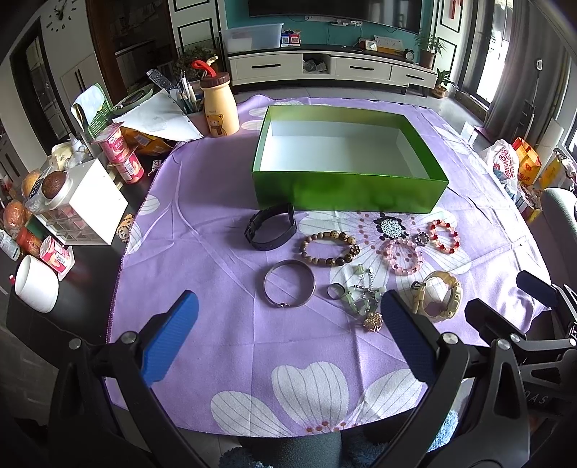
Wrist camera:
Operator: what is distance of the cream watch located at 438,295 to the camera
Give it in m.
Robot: 0.234 metres
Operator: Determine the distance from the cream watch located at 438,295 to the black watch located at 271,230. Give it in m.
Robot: 0.245 metres
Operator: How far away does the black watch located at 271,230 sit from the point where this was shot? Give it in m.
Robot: 0.299 metres
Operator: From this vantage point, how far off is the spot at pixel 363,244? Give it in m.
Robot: 0.283 metres
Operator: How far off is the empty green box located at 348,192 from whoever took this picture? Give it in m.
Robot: 0.281 metres
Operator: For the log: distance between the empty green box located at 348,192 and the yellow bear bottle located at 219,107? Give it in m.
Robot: 0.318 metres
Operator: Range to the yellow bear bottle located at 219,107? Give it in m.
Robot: 0.392 metres
